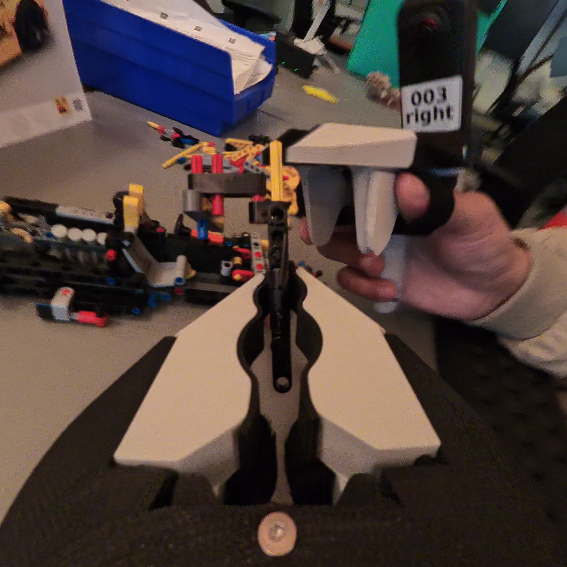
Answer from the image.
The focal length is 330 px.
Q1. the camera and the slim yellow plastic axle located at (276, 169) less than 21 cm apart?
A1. Yes

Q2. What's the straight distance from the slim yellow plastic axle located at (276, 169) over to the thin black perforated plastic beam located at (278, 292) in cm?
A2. About 4.9 cm, straight-line.

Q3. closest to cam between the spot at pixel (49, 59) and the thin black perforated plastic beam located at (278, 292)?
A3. The thin black perforated plastic beam located at (278, 292) is nearer the lens.

